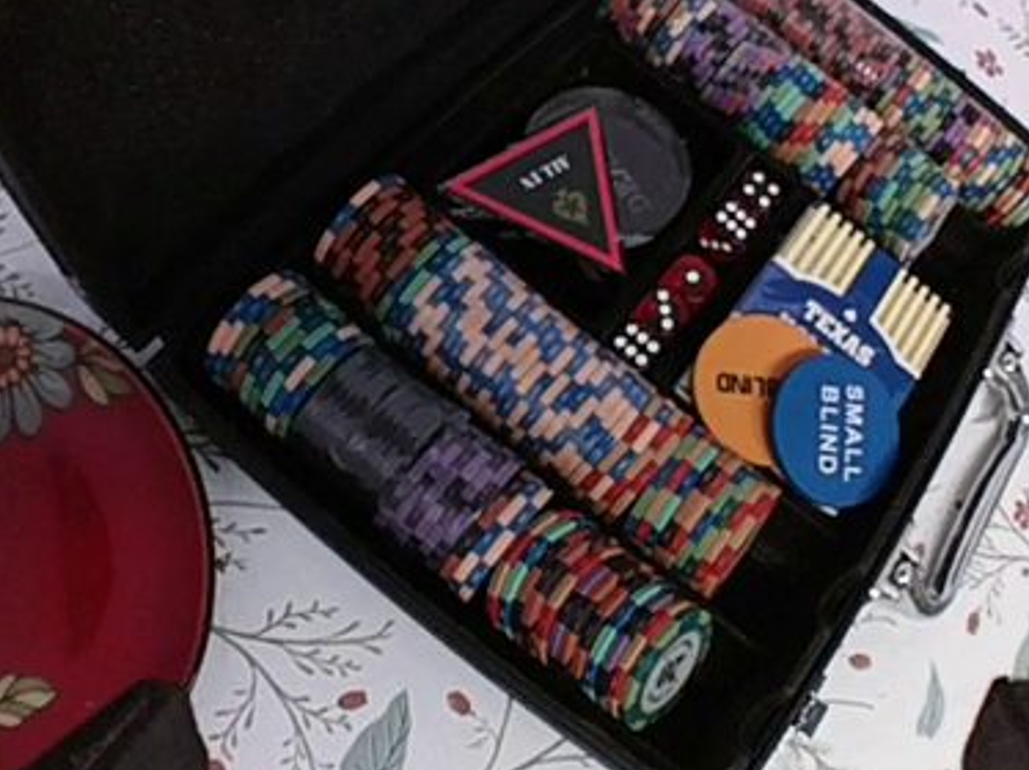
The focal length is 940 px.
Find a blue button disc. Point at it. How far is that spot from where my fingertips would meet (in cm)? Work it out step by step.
Where the fingertips would meet: pixel (587, 745), depth ≈ 9.4 cm
Blue button disc: pixel (832, 422), depth ≈ 28.1 cm
Forward = object depth - fingertip depth = 28.1 - 9.4 = 18.7 cm
Right of the fingertips ≈ 7.6 cm
Down from the fingertips ≈ -0.5 cm
Straight-line distance = √(forward² + right² + down²) = √(18.7² + 7.6² + (-0.5)²) = 20.2 cm
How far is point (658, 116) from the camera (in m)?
0.339
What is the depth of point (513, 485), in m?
0.241
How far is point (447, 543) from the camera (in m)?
0.231
